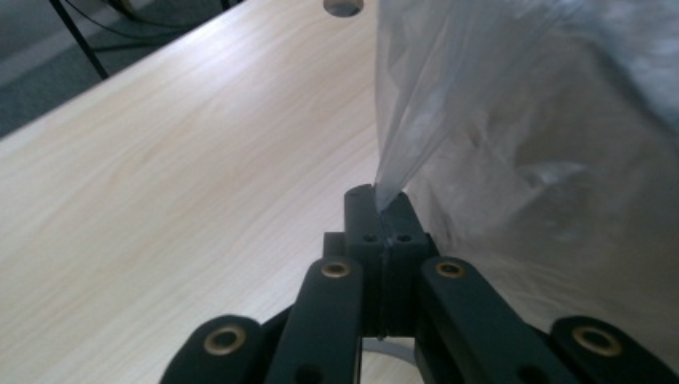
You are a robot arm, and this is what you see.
Given the spot at (327, 98) and the spot at (199, 266), the farther one from the lens is the spot at (327, 98).
From the lens, the spot at (74, 340) is about 10.1 in away.
The distance separating the spot at (96, 184) and the spot at (327, 98) is roughly 9.1 in.
Comparing how far the spot at (276, 125) and the spot at (418, 256) are from the camera, the nearer is the spot at (418, 256).
The depth of the spot at (306, 92) is 14.2 in.
From the lens, the spot at (96, 184) is about 12.2 in away.
